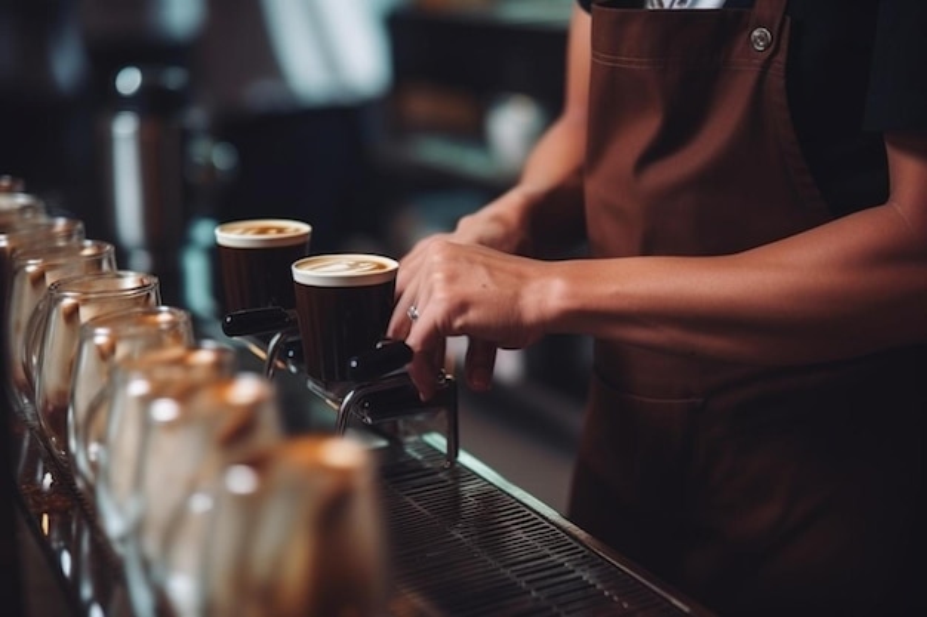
The second coffee cup at pixel <341, 308> sits 1.46 m from the camera.
The second coffee cup at pixel <341, 308> has a width of 0.07 m.
